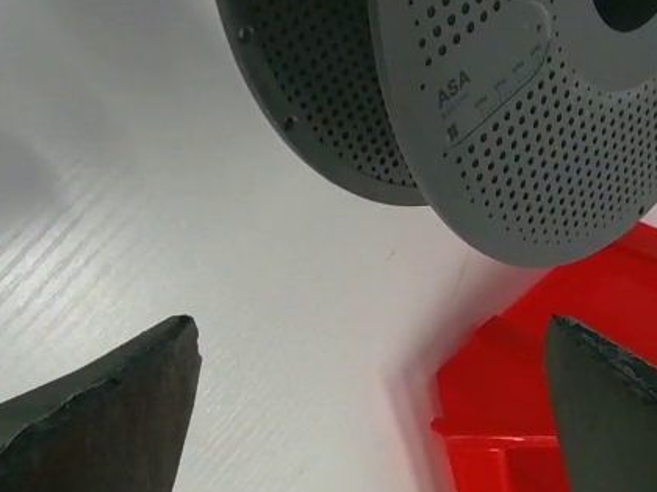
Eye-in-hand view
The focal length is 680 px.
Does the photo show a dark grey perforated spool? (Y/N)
Y
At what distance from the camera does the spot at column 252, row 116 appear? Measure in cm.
roughly 21.8 cm
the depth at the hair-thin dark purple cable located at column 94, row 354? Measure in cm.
I can't answer that: there isn't a hair-thin dark purple cable in the photo.
